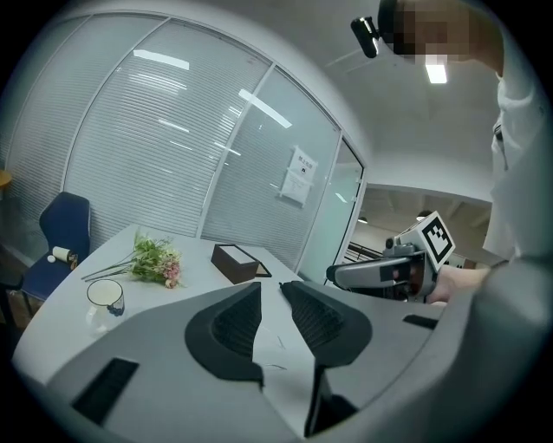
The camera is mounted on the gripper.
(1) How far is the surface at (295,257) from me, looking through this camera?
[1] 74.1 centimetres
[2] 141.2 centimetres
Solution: [2] 141.2 centimetres
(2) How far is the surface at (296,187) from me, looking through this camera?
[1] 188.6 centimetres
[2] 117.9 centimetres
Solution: [2] 117.9 centimetres
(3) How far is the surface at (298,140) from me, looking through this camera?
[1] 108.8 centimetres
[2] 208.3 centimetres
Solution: [1] 108.8 centimetres
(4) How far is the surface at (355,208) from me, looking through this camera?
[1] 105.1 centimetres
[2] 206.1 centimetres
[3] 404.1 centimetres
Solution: [2] 206.1 centimetres
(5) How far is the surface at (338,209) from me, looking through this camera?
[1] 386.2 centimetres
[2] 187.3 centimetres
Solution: [2] 187.3 centimetres
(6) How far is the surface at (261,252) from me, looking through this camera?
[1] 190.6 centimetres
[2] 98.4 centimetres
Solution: [2] 98.4 centimetres
